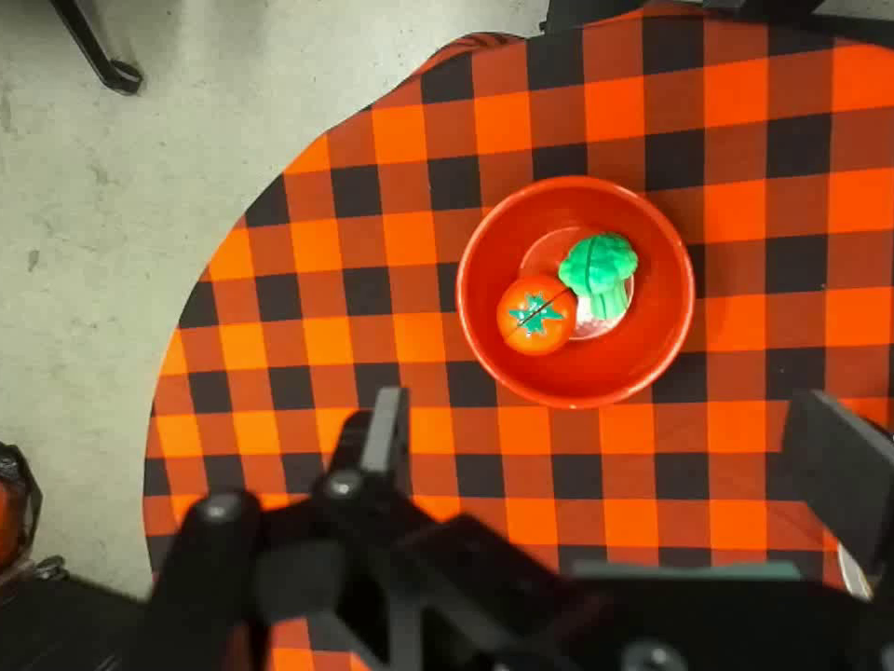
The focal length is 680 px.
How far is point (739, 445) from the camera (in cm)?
52.9
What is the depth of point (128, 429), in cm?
173.7
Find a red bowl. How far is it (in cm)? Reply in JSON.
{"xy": [576, 201], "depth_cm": 50.8}
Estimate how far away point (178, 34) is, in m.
1.48
